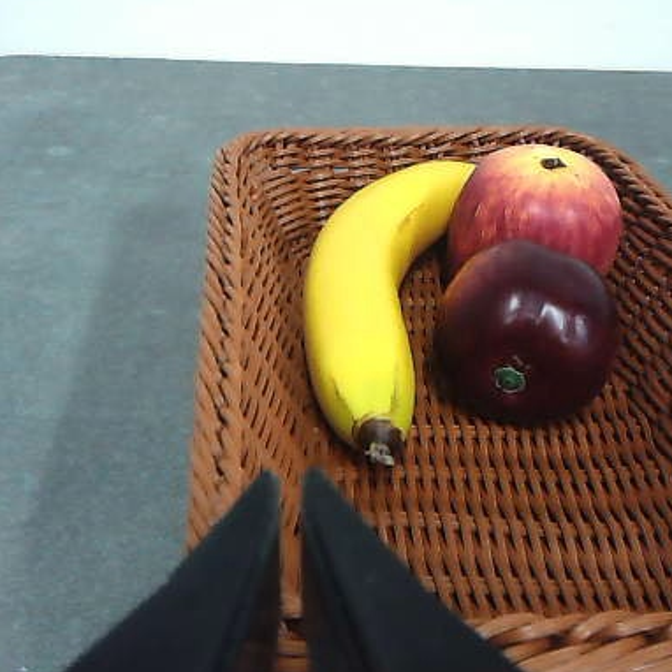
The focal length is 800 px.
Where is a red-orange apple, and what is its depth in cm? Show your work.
Location: (535, 204)
Endpoints: (455, 206), (622, 210)
Apparent size = √((622 − 455)² + (210 − 206)²) = 167 px
True size ≈ 6.6 cm
Depth = focal length × true size / apparent size = 800 × 6.6 / 167 = 31.6 cm
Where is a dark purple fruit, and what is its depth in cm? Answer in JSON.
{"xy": [528, 331], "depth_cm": 26.9}
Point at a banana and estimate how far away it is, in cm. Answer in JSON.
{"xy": [363, 303], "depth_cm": 29.0}
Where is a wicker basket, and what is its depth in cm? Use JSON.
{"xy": [243, 407], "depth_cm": 22.5}
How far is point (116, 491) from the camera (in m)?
0.275
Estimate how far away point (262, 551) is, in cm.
9.6
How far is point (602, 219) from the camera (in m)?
0.319
